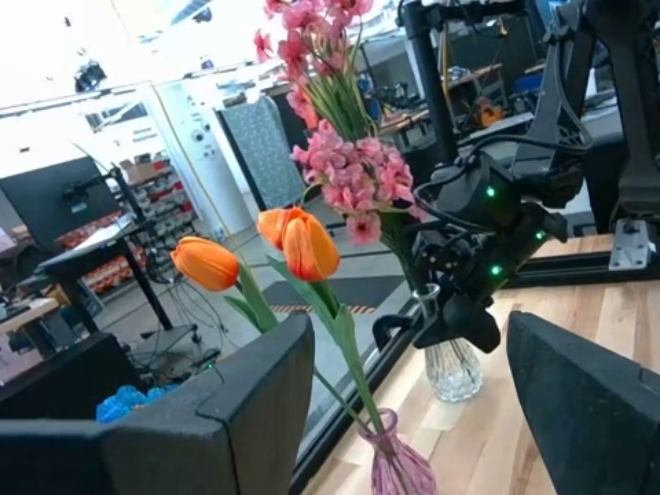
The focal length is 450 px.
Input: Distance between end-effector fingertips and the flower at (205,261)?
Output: ~22.6 centimeters
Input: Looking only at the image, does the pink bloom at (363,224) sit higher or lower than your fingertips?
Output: Higher
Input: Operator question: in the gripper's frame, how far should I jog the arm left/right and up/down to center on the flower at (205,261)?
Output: Left: 12.3 centimeters, down: 5.3 centimeters
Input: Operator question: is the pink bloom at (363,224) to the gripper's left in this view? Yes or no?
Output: Yes
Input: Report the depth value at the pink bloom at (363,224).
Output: ~43.0 centimeters
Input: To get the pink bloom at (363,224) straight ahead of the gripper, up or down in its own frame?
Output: Down
